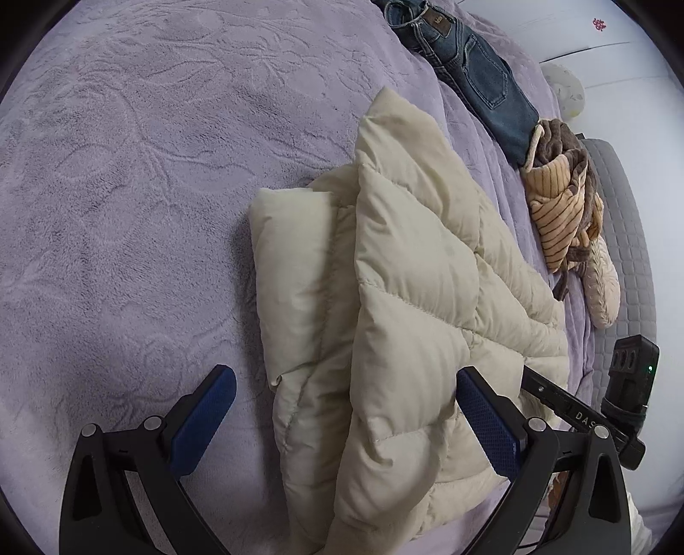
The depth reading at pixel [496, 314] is 0.133 m.
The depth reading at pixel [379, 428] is 0.081 m.
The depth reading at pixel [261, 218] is 0.096 m.
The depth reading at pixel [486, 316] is 0.129 m.
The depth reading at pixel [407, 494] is 0.082 m.
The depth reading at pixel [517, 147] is 0.374 m.
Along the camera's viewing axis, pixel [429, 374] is 0.093 m out.
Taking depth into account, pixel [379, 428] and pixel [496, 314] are 0.097 m apart.
